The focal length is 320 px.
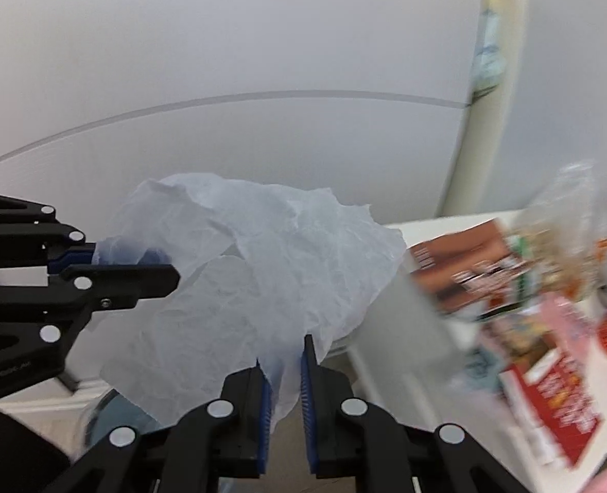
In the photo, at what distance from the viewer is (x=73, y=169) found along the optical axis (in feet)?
1.048

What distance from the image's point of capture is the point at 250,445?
0.063 m

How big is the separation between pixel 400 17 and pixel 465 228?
1.029 ft

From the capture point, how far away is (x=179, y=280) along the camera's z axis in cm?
12.6

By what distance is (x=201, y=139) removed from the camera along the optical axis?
372 millimetres

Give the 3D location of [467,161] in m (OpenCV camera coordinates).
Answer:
(0.330, -0.175, 0.559)

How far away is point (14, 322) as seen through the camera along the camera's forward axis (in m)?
0.065

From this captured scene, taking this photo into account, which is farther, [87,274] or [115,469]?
[87,274]

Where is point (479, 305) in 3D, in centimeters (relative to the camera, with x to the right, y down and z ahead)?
(17.0, 5.3, 26.6)

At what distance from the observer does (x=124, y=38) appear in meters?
0.255

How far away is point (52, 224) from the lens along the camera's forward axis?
108mm

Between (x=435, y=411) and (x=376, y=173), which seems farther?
(x=376, y=173)

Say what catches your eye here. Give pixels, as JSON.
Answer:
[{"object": "bag", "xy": [255, 270]}]

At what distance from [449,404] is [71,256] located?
0.350 m

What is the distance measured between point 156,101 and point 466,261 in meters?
0.395

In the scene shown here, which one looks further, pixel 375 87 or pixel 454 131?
pixel 454 131

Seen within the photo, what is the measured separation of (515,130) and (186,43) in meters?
0.552

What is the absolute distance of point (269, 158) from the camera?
0.425 m
